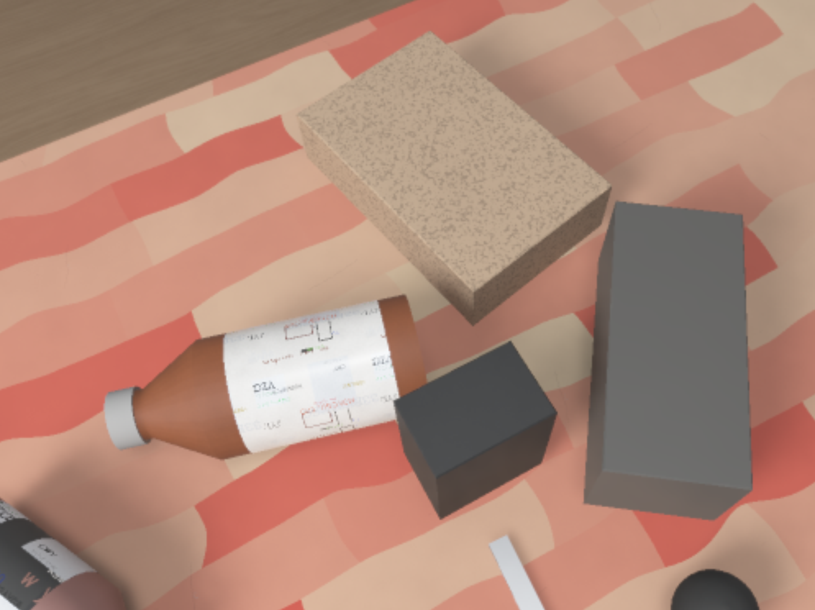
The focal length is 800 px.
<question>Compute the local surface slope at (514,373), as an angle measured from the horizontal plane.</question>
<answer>0°.</answer>
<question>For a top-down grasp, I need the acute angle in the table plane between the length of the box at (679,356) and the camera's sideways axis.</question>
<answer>81°.</answer>
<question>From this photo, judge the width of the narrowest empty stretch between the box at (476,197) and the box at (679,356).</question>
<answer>16 mm.</answer>
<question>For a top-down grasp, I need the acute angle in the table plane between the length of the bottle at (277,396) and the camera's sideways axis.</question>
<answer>12°.</answer>
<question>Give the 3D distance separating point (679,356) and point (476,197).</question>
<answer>145 mm.</answer>
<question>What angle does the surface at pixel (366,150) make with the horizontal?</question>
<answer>0°.</answer>
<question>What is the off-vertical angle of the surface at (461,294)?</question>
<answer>0°.</answer>
